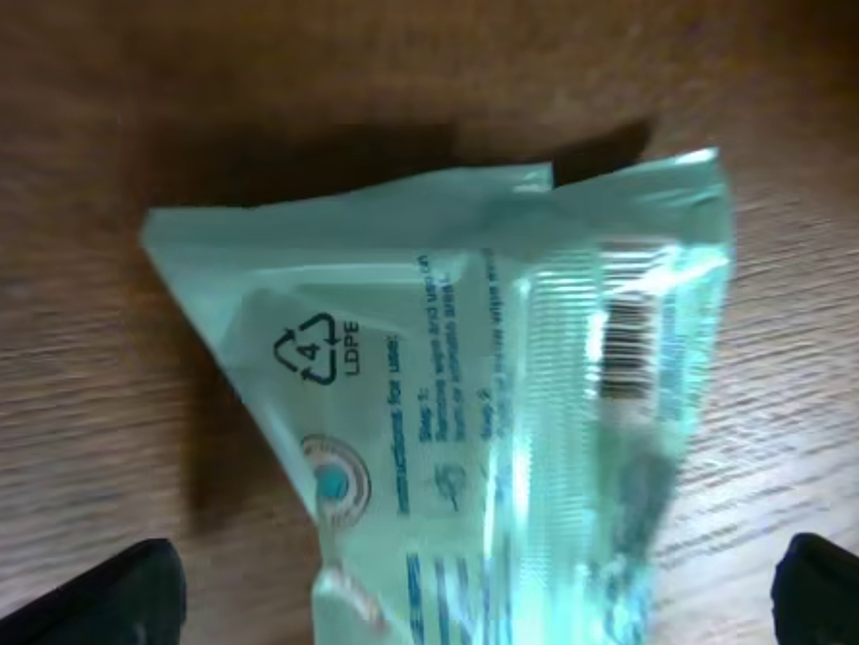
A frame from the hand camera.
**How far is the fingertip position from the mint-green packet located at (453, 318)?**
41mm

